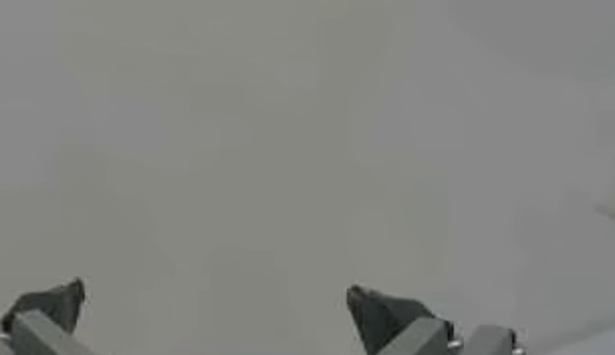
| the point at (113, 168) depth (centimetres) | 65 |
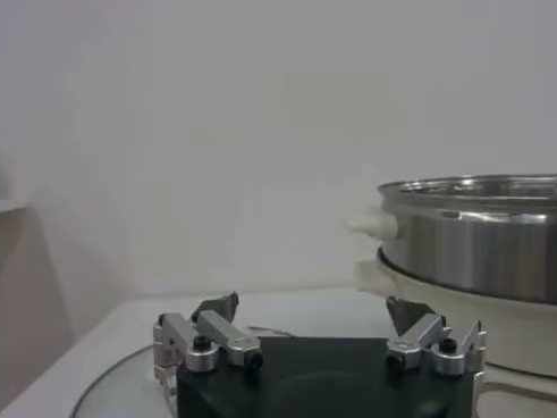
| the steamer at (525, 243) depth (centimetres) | 27 |
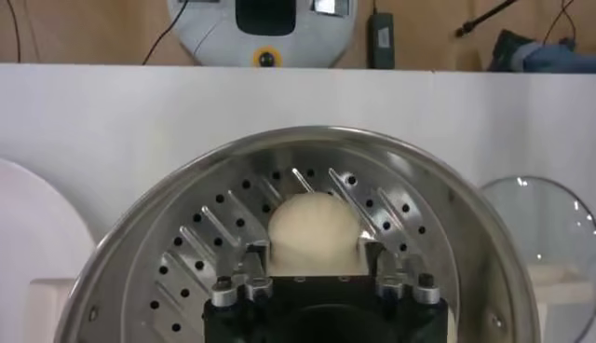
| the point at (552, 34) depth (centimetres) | 126 |
